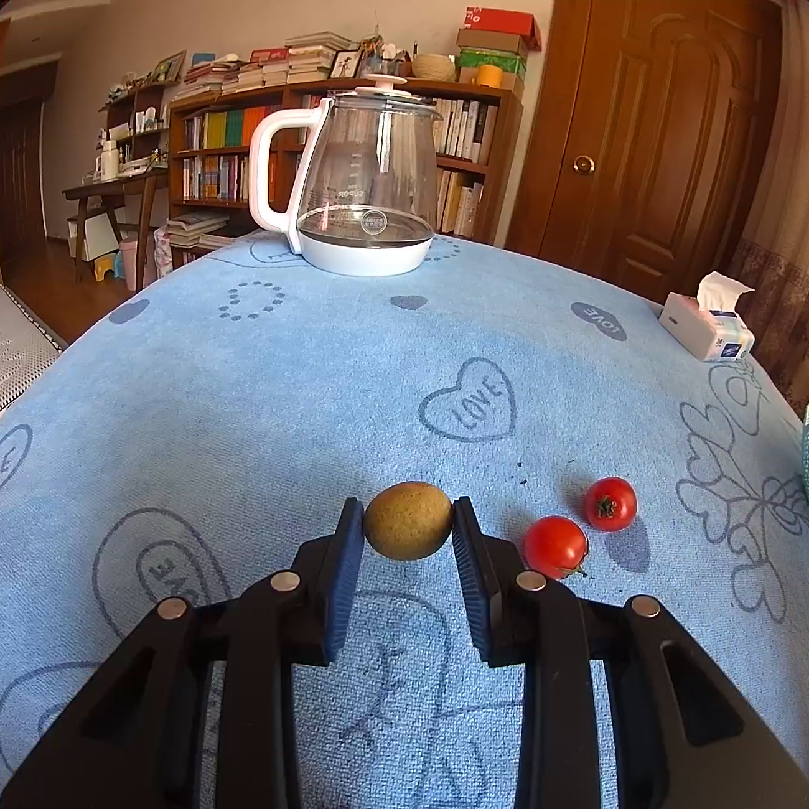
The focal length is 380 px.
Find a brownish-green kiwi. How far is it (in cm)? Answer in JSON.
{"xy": [407, 521], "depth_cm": 11.2}
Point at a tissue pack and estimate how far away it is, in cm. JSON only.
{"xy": [707, 327], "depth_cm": 34.2}
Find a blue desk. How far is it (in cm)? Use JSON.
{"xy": [286, 405], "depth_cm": 20.6}
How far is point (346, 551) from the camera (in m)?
0.095
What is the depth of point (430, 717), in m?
0.101
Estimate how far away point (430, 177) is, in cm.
35.2
